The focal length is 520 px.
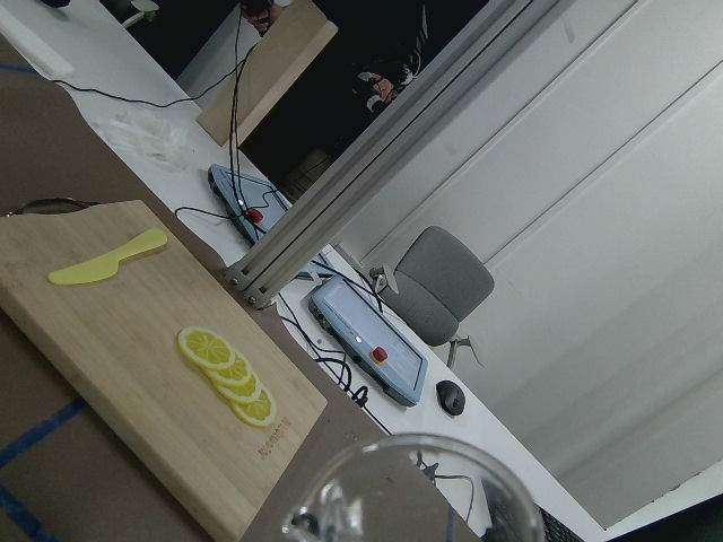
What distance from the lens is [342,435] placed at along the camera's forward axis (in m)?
0.623

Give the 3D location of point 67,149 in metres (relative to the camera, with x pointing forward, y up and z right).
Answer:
(0.611, 0.140, -0.346)

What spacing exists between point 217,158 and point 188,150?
100 mm

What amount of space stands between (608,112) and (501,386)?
1.394 m

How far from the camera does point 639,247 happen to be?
7.789ft

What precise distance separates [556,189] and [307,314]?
68.87 inches

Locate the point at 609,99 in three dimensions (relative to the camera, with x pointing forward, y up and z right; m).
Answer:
(2.239, 0.728, 1.058)

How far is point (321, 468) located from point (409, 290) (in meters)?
1.622

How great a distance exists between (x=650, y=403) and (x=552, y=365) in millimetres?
451

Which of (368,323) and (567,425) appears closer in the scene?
(368,323)

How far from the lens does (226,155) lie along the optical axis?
1263 millimetres

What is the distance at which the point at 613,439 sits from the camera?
231.3 centimetres

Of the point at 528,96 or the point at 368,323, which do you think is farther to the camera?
the point at 528,96

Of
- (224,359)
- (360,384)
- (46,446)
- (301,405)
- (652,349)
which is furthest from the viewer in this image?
(652,349)

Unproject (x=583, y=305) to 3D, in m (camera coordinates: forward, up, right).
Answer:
(2.490, -0.173, 1.051)

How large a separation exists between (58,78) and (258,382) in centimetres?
74.4

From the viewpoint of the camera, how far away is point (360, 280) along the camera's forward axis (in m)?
1.336

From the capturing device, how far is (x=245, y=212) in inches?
40.50

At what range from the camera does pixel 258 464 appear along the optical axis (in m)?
0.464

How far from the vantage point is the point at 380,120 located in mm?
584

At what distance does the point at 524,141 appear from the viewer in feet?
7.715

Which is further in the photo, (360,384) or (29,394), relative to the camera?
(360,384)

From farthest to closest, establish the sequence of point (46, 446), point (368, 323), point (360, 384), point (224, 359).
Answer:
point (368, 323), point (360, 384), point (224, 359), point (46, 446)
